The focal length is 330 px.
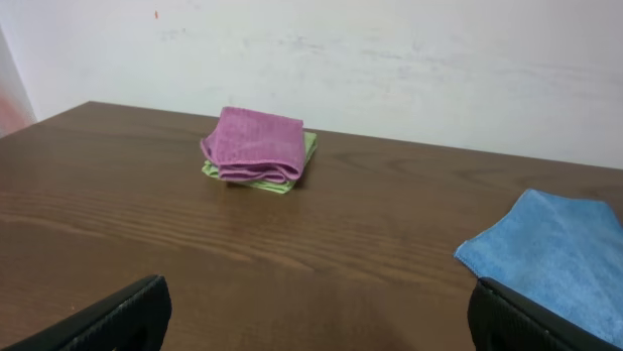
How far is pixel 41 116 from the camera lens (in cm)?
75.8

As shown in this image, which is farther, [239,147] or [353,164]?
[353,164]

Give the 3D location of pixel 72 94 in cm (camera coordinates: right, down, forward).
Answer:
(-52.1, -17.7, 71.7)

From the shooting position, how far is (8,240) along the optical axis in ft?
1.094

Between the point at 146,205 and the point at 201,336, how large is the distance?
0.201m

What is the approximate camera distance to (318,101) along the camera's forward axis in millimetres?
640

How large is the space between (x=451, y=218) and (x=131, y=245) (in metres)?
0.372

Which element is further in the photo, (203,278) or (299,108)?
(299,108)

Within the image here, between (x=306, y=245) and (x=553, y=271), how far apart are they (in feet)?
0.865

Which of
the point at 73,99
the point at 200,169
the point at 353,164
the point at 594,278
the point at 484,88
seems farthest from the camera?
the point at 73,99

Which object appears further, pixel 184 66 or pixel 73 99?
pixel 73 99

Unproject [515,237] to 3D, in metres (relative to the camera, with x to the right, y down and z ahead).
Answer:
(0.245, 0.074, 0.384)

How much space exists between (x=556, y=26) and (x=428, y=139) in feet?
0.860

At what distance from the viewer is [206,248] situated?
341 millimetres

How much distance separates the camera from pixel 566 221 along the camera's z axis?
41.6cm

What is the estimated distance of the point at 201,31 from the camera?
61.2 centimetres

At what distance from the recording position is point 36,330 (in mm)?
254

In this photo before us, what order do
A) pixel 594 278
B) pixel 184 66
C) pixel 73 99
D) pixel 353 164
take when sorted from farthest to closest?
pixel 73 99 > pixel 184 66 > pixel 353 164 > pixel 594 278

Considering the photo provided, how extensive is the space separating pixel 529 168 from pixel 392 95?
26.8 centimetres

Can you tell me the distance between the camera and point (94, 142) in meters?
0.530

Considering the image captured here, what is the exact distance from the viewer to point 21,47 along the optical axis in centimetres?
68.3

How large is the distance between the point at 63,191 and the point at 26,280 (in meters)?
0.153

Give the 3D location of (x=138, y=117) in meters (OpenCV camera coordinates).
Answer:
(-0.332, -0.111, 0.633)
